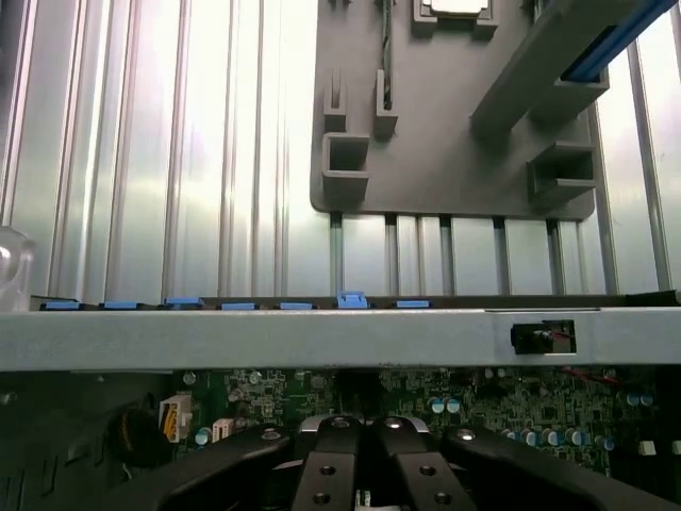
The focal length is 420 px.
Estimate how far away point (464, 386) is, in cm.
26.7
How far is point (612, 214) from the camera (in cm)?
31.0
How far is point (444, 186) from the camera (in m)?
0.305
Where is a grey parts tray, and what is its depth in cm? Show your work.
Pixel: (412, 157)
Edges: (315, 103), (586, 110)
Apparent size = √((586 − 315)² + (110 − 103)²) = 271 px
Physical size ≈ 20.0 cm
Distance = focal length × physical size / apparent size = 420 × 20.0 / 271 = 31.0 cm
